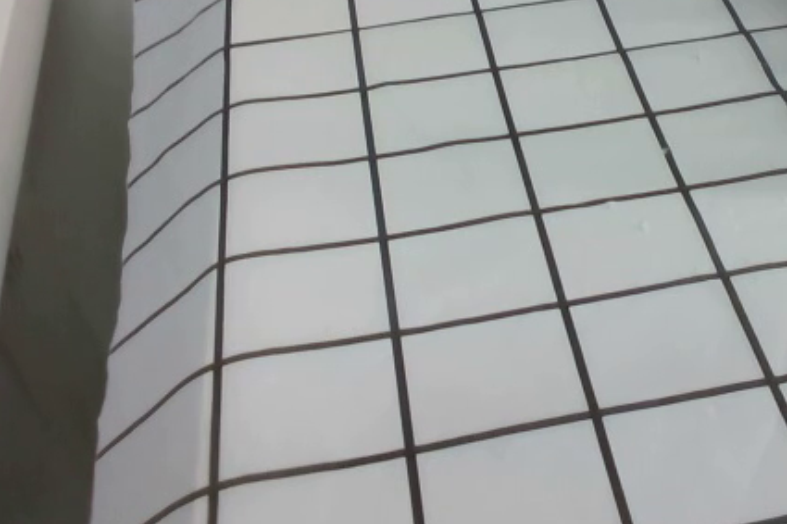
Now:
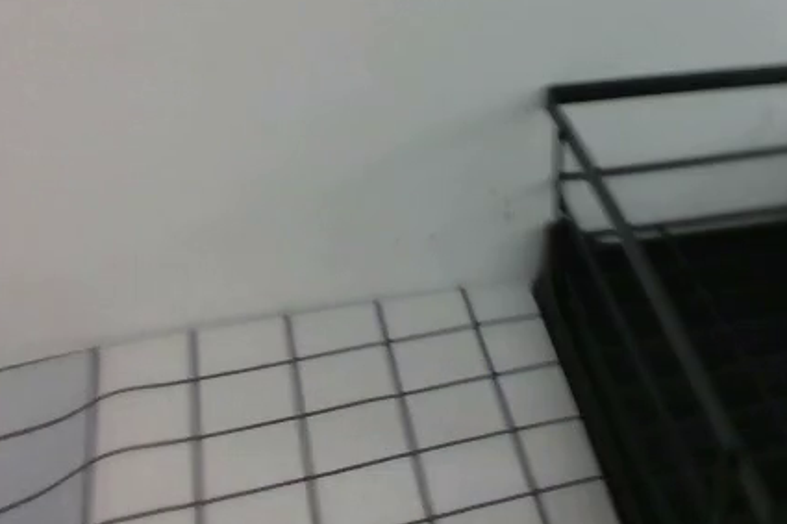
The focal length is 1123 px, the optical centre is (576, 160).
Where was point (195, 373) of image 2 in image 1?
out of view
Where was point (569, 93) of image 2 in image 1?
out of view
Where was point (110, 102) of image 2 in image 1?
out of view
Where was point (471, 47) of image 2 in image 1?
out of view
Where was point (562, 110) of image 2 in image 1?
out of view
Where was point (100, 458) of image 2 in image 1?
out of view
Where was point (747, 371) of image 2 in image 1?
out of view
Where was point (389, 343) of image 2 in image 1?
out of view
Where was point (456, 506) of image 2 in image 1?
out of view
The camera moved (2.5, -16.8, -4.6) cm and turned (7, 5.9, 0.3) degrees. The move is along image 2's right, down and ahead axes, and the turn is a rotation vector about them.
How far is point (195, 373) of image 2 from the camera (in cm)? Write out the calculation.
In image 1: out of view, so can't triangulate
Depth by eye ≈ 56.1 cm
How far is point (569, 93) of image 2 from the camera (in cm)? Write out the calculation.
In image 1: out of view, so can't triangulate
Depth by eye ≈ 56.9 cm
